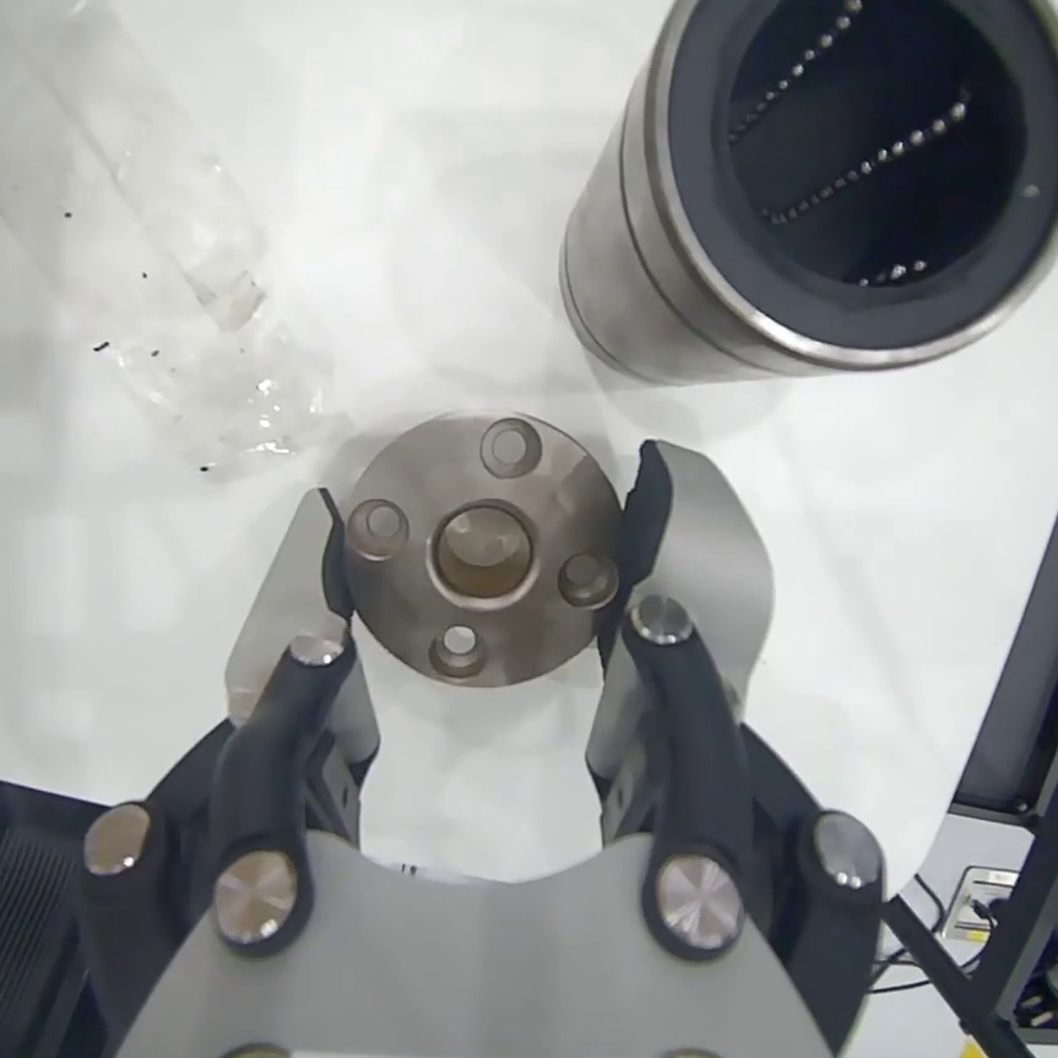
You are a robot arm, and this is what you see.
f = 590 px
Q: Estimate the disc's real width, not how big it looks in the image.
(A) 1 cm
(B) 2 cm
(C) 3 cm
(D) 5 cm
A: D
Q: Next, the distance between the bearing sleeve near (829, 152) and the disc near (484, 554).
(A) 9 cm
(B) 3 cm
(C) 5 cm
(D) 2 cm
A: A
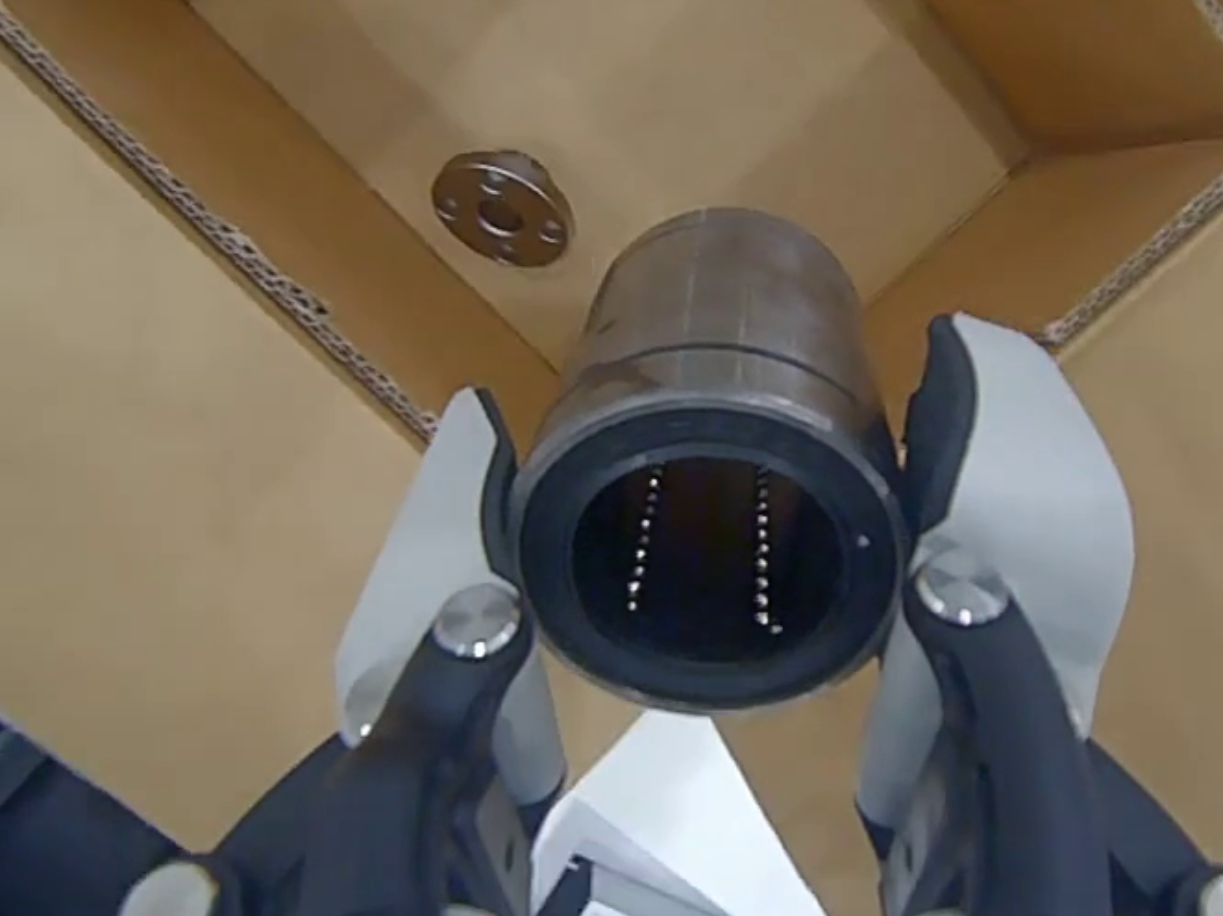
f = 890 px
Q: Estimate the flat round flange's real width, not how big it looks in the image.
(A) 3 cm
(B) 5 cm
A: B
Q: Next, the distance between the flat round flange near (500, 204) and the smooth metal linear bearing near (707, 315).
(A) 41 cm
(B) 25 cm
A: B
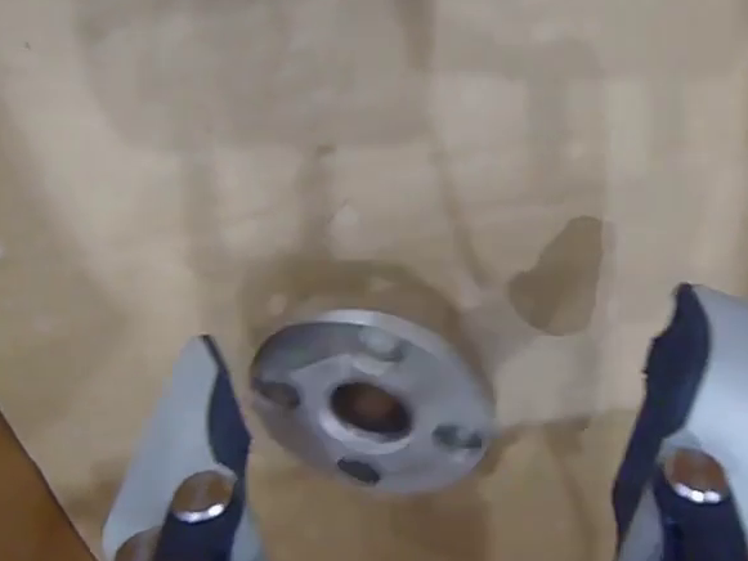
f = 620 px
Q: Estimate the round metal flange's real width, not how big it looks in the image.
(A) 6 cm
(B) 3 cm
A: A
